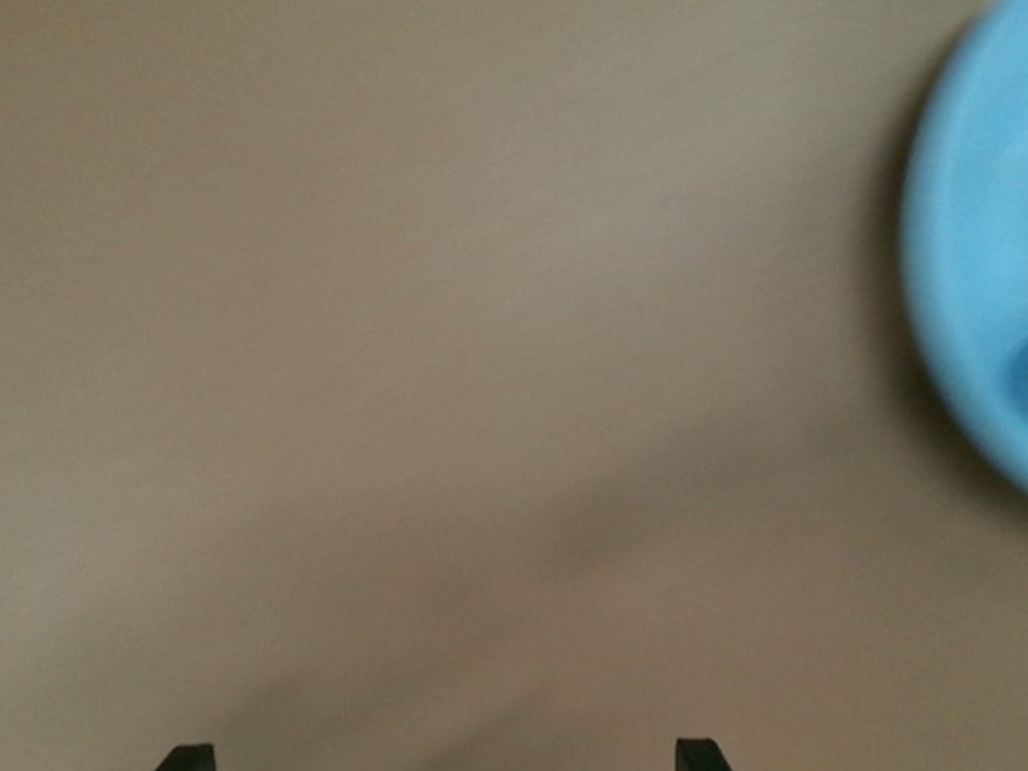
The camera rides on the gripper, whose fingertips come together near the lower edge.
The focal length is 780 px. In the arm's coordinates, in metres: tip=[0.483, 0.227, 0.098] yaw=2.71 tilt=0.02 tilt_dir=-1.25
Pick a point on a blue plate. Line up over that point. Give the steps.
Blue plate: at (1022, 172)
Going straight down, the gripper lands at: (467, 616)
Error right in the picture ~ 0.181 m
Error up in the picture ~ 0.144 m
Picture right, in the arm's axes = (cos(yaw), sin(yaw)) = (cos(2.71), sin(2.71)) = (-0.908, 0.418)
Picture up, in the arm's axes = (-sin(yaw), cos(yaw)) = (-0.418, -0.908)
Move = error right * picture right + error up * picture up = 0.181 * (-0.908, 0.418) + 0.144 * (-0.418, -0.908) = (-0.225, -0.055) m
Target = tip + move = (0.483, 0.227) + (-0.225, -0.055) = (0.258, 0.172) m
Length of the move = sqrt((-0.225)**2 + (-0.055)**2) = 0.232 m
Lined up already (within 0.02 m)? 0.232 >= 0.02, so no
